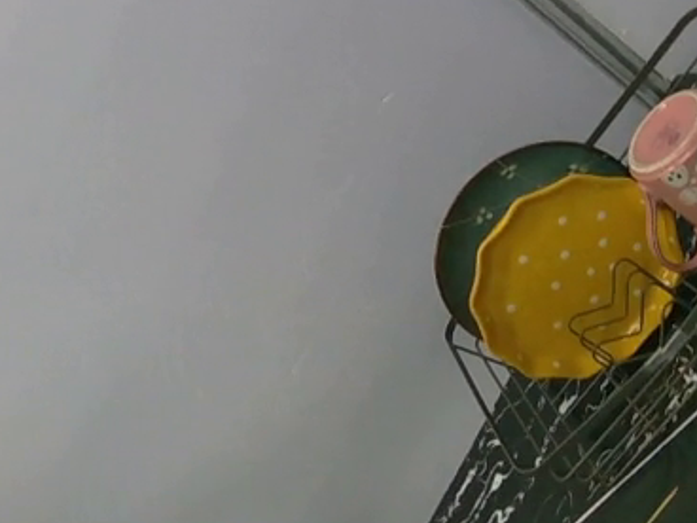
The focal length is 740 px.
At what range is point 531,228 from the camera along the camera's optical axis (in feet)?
1.697

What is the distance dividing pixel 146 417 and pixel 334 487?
0.721 ft

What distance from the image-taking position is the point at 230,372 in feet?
2.425

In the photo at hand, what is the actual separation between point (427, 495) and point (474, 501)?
13.8cm

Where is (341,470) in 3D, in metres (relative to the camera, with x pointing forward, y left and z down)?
(0.812, 0.006, 0.230)

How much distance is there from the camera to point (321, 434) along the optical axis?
2.591ft

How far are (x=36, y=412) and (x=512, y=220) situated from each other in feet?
1.516

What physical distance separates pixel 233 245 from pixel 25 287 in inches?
7.15

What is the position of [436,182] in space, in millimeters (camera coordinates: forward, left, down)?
(765, -92, -81)

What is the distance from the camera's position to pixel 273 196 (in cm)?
71.3

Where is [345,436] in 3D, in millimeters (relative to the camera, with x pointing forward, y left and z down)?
(800, 2, 190)

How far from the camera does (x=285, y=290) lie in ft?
2.424

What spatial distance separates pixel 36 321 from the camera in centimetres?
67.0

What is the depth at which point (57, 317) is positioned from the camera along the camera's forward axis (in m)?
0.674

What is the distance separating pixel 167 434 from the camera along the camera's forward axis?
2.406ft

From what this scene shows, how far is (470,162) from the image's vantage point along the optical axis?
766 millimetres

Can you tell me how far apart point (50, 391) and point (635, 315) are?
51.1cm
